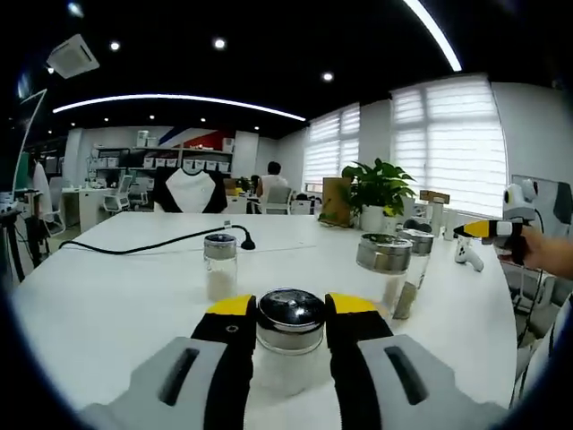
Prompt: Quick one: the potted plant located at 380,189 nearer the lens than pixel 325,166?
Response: Yes.

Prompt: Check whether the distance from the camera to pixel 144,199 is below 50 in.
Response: No.

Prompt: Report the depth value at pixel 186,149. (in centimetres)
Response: 404.2 cm.

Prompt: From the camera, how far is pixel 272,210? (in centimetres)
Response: 271.7 cm.

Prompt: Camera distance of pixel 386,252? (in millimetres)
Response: 141 mm.

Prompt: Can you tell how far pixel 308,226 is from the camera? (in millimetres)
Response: 880 mm.

